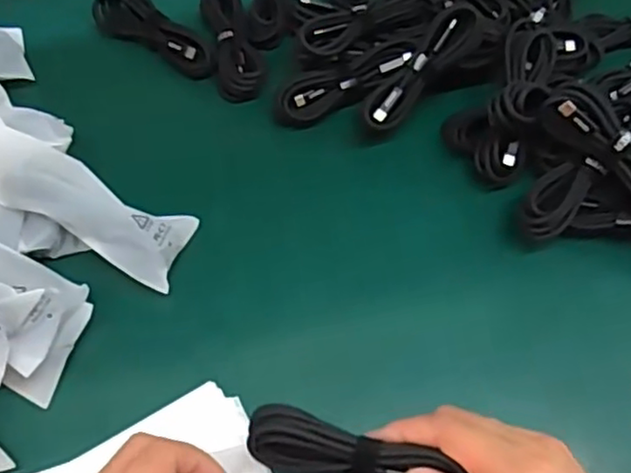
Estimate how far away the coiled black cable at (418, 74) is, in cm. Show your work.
Opposite edges: (476, 11), (364, 126)
Actual size ≈ 11.1 cm
Size in the image = √((476 − 364)² + (126 − 11)²) = 161 px
Focal length ≈ 660 px
Distance = focal length × actual size / size in the image = 660 × 11.1 / 161 = 45.5 cm
